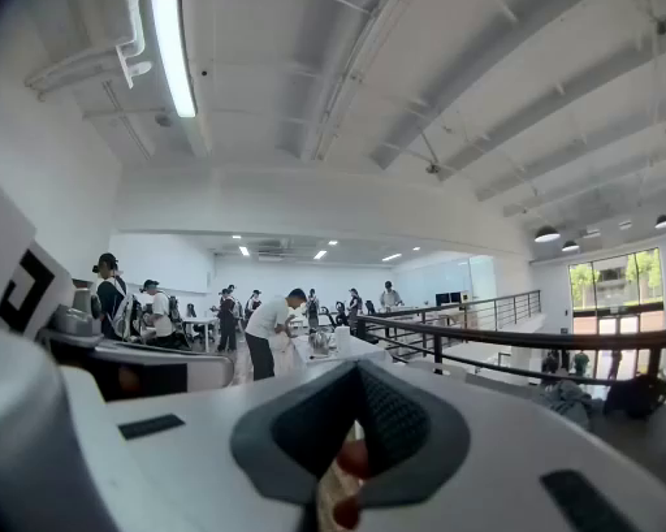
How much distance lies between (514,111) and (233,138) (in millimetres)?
4080

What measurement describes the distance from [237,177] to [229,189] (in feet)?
0.678

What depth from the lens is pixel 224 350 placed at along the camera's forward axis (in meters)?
4.608

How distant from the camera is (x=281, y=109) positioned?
2.022 m

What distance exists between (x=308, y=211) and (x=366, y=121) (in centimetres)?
148.8

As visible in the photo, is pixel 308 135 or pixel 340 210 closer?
pixel 308 135

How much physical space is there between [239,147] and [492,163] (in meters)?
4.497

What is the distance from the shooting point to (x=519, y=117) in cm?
171.2

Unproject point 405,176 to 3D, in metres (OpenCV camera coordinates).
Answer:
(1.332, -1.707, 3.333)

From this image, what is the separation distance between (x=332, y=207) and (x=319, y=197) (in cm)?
24.4

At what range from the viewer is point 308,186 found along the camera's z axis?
276.1cm

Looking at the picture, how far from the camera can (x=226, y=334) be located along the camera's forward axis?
15.728ft

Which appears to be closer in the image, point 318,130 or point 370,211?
point 318,130

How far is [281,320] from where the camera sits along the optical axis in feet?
7.399

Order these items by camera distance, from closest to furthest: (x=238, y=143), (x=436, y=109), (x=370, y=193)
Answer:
(x=436, y=109) → (x=238, y=143) → (x=370, y=193)

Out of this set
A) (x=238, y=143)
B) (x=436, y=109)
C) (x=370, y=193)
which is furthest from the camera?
(x=370, y=193)

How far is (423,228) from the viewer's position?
3.289 metres

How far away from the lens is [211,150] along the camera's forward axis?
234.3cm

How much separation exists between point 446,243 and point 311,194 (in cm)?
274.0

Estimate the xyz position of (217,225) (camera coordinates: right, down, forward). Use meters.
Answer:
(-1.458, -0.496, 2.317)

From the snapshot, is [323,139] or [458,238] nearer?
[323,139]

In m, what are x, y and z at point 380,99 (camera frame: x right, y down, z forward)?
(0.523, -2.052, 1.920)

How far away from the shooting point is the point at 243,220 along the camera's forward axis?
7.954ft
